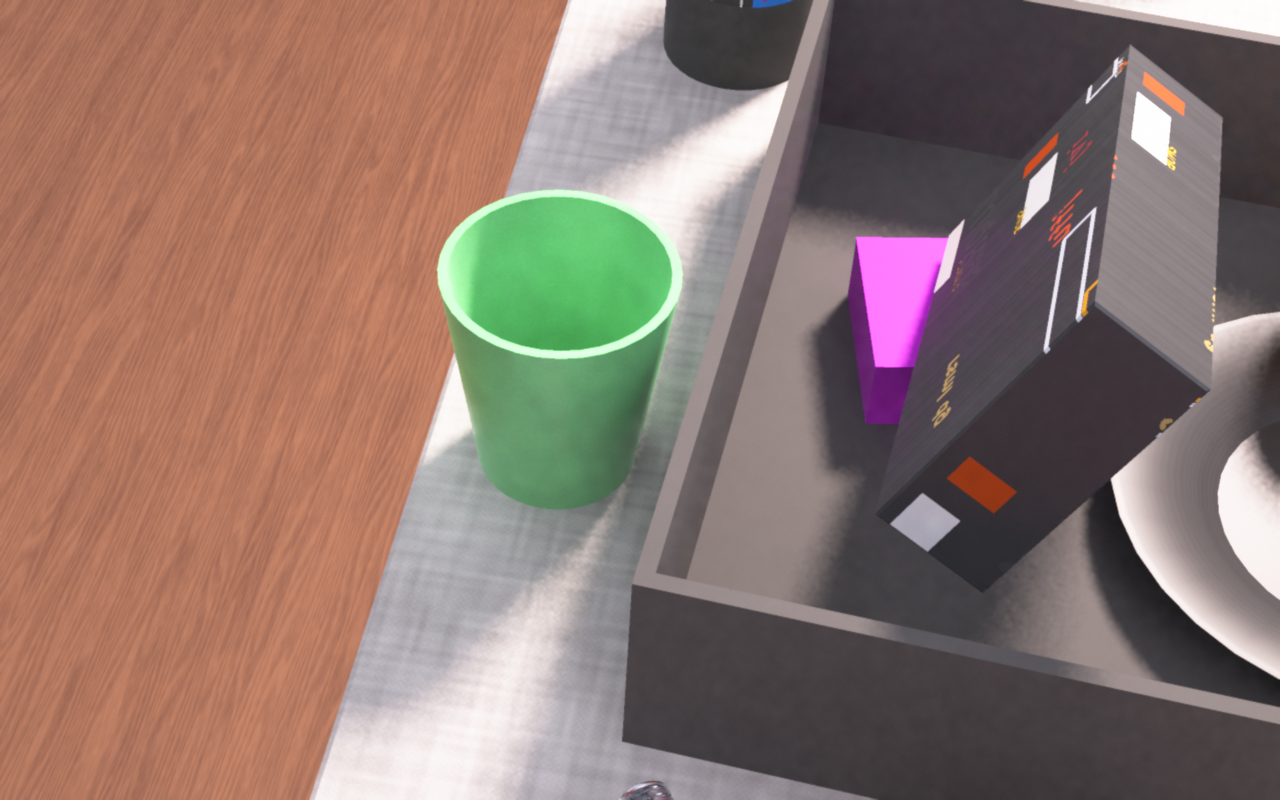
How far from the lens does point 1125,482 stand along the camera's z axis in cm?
67.7

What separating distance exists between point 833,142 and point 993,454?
0.270 meters

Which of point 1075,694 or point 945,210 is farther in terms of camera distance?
point 945,210

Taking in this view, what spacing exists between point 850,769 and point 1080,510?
0.448 feet

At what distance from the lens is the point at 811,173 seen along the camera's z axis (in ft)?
2.617

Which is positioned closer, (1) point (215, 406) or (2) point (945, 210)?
(2) point (945, 210)

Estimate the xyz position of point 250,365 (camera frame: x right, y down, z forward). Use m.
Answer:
(-0.359, -0.032, 1.948)

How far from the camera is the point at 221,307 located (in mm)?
1998

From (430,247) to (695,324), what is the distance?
134.7 cm

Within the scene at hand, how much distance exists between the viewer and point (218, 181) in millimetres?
2120

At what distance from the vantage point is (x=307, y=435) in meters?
1.892

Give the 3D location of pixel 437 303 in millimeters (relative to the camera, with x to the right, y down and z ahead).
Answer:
(-193, -92, 2014)

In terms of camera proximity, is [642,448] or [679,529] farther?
[642,448]

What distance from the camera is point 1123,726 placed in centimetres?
56.2

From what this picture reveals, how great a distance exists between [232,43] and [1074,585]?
5.781 ft

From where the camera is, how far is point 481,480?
69.0 cm

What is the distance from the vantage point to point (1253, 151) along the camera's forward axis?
2.559 ft
